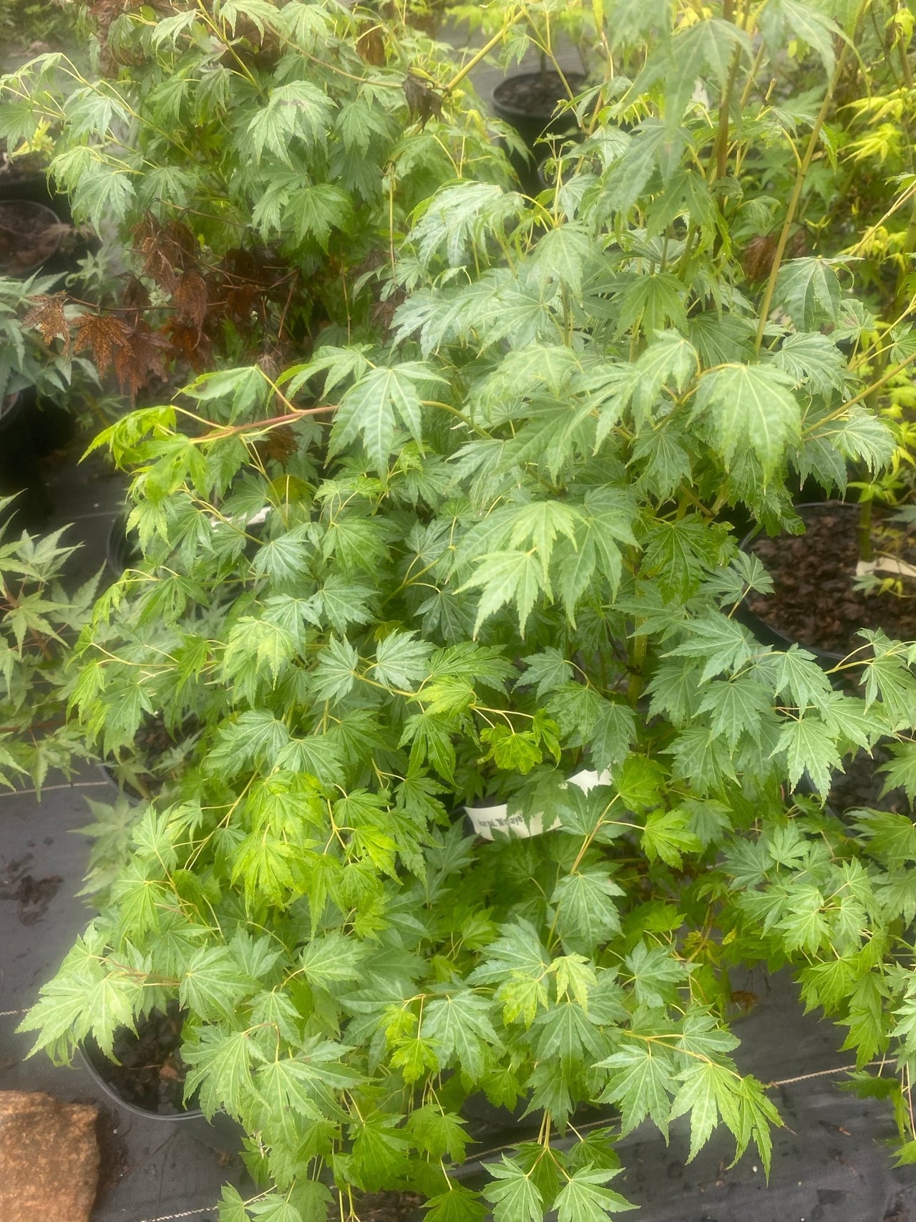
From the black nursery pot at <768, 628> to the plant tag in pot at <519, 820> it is 481 millimetres.
